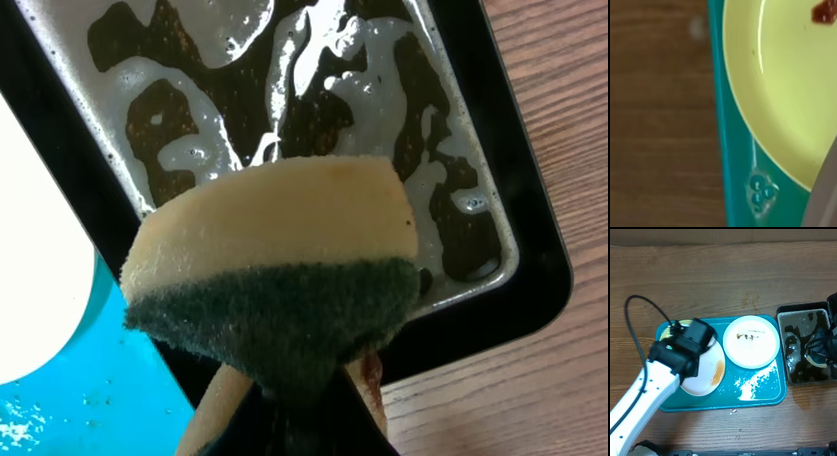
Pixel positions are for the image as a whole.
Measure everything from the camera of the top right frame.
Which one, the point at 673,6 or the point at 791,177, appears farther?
the point at 673,6

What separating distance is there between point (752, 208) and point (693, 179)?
0.152 feet

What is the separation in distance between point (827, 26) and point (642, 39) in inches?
4.95

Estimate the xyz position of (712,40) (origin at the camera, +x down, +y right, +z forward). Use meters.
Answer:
(-0.041, -0.005, 0.242)

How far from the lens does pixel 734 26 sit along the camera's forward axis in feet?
0.748

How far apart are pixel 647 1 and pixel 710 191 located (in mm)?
128

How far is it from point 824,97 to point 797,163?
0.038 metres

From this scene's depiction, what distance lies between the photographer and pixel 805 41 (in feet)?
0.733

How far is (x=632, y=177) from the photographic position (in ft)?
0.959

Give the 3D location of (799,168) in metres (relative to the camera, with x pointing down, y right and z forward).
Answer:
(0.030, 0.041, 0.217)

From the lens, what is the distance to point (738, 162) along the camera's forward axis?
0.242m

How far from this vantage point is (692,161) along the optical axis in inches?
10.55

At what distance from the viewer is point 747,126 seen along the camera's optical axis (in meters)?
0.243

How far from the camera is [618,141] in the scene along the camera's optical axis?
0.976ft

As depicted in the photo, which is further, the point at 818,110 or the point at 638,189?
the point at 638,189

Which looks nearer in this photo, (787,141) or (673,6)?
(787,141)

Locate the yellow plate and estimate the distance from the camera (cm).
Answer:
(805, 92), 22.4 cm

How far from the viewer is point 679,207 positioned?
27.3 centimetres
